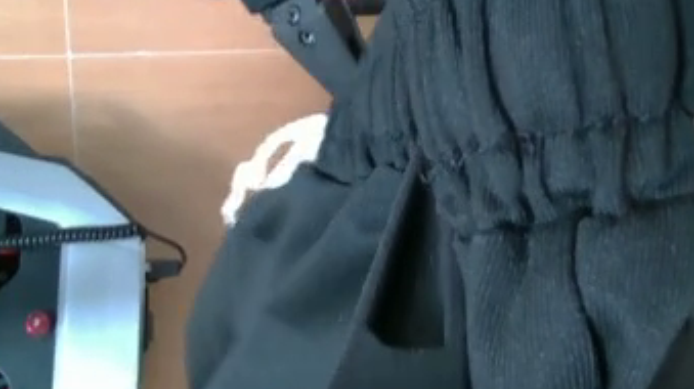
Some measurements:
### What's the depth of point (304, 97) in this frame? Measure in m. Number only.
1.30

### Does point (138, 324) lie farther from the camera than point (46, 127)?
No.

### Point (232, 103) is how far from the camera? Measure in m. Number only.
1.27

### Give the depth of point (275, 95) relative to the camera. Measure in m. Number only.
1.29

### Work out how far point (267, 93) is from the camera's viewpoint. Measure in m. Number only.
1.29

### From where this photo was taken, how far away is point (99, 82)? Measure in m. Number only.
1.22

